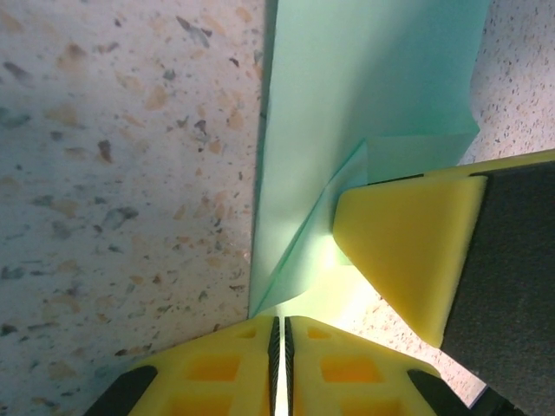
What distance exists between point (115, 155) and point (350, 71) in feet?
0.197

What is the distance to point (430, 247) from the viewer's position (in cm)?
6.7

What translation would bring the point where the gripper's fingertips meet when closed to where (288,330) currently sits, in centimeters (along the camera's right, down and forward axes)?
(0.1, -0.4, -1.0)

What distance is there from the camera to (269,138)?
0.075 m

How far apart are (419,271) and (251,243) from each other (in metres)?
0.037

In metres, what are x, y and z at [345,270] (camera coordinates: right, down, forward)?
(0.022, 0.020, 0.108)

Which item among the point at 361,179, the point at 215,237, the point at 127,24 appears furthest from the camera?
the point at 361,179

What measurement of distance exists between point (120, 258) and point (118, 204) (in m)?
0.010

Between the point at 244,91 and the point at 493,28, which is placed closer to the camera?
the point at 244,91

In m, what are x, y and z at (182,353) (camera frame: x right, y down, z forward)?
(-0.019, 0.030, 0.068)

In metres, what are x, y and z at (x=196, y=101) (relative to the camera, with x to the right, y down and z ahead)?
(-0.015, -0.020, 0.063)

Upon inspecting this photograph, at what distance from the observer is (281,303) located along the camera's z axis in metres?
0.093

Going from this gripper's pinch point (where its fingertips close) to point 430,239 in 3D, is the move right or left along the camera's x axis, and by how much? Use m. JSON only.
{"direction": "right", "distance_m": 0.029}

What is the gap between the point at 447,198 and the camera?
6.4cm

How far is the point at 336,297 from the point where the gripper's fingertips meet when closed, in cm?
2.5

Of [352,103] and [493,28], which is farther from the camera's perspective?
[493,28]

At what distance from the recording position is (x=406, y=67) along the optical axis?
9.9 centimetres

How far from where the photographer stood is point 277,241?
0.086 m

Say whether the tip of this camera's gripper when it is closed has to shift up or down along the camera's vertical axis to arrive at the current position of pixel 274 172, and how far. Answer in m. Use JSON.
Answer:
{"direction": "up", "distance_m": 0.043}

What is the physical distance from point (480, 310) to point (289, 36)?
6.6 cm

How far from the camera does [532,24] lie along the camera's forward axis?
0.481 feet

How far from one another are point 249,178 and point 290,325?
0.122 feet

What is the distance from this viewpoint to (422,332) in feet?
0.224

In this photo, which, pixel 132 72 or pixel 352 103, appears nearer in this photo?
pixel 132 72

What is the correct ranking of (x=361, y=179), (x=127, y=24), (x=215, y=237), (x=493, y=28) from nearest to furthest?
(x=127, y=24)
(x=215, y=237)
(x=361, y=179)
(x=493, y=28)

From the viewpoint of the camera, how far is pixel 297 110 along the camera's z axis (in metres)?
0.078
